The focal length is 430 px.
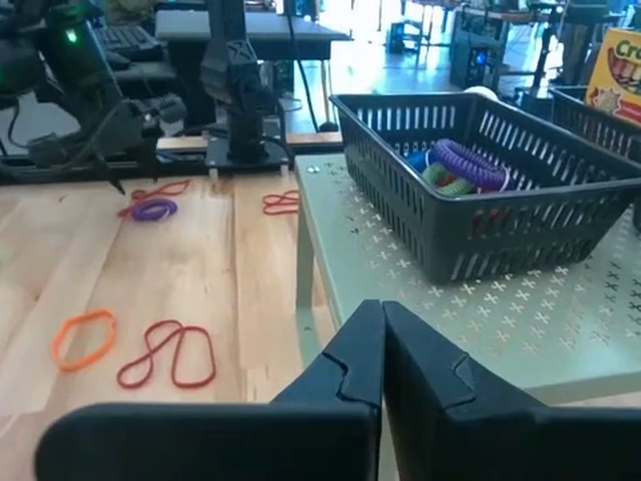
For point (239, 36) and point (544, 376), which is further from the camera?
point (239, 36)

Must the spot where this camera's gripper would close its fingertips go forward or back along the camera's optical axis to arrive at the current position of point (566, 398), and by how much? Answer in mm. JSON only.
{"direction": "forward", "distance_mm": 45}

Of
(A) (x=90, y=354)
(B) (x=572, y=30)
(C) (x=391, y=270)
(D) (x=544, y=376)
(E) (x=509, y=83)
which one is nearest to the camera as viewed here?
(D) (x=544, y=376)

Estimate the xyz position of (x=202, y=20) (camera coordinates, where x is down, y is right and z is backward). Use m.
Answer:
(-0.554, -0.296, -1.107)

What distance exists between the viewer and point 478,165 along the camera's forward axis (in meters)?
0.253

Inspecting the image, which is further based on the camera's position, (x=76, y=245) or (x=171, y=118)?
(x=171, y=118)

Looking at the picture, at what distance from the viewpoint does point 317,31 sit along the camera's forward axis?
108.7 cm

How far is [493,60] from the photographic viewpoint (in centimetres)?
437.6

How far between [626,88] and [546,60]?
4.711 meters

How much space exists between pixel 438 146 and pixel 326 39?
3.082ft

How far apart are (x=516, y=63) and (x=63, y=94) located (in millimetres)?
4906

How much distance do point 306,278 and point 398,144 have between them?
0.495ft

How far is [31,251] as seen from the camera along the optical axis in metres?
0.491

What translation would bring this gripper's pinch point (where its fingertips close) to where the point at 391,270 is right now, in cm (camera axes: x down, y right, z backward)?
(-0.5, 1.7, -9.7)

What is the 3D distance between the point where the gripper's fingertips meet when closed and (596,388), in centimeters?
10.5

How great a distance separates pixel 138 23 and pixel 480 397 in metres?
1.540

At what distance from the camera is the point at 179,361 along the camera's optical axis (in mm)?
357

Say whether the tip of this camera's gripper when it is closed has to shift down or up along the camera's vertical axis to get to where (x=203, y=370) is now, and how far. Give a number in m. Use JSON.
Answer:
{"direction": "down", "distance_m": 0.084}

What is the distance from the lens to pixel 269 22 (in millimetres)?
1163

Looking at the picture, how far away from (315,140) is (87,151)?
1.268 ft

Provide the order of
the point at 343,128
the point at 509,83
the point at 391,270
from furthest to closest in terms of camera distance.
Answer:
the point at 509,83 → the point at 343,128 → the point at 391,270

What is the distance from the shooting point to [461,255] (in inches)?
7.25

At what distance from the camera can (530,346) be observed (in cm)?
16.4

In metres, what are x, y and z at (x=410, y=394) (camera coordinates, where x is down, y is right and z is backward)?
(0.026, 0.016, -0.073)

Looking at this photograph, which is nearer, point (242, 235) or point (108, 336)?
point (108, 336)

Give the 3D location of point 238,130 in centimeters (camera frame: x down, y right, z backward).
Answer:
(-16.6, -12.3, -66.3)

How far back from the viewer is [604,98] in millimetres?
289
